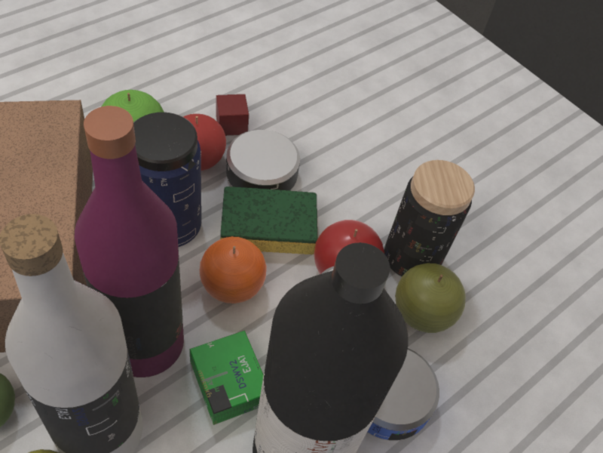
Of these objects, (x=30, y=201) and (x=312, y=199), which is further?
(x=312, y=199)

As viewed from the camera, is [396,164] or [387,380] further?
[396,164]

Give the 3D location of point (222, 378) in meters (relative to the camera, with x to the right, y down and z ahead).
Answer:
(-0.072, 0.139, 0.622)

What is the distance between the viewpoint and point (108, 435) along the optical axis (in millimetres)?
532

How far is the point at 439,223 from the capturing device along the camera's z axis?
65.2cm

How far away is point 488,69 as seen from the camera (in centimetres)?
97.0

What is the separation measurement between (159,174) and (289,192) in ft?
0.576

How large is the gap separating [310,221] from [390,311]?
343 millimetres

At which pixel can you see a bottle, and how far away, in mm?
[130,245], 485 mm

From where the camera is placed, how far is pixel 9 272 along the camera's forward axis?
586 millimetres

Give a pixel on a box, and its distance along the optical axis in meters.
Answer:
(228, 376), 0.624 meters

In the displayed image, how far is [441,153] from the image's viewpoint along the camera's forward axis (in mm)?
861

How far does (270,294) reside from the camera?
0.713 metres

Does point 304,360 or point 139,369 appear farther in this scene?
point 139,369

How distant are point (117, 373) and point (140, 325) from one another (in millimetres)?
85

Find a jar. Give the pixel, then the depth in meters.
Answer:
(172, 167), 0.628 meters

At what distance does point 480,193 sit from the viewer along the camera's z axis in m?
0.829

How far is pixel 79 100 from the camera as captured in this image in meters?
0.713

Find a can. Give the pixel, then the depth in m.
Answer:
[262,161], 0.774 m

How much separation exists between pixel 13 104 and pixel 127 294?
0.988ft

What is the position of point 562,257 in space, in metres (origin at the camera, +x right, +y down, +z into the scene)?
(0.301, 0.035, 0.785)
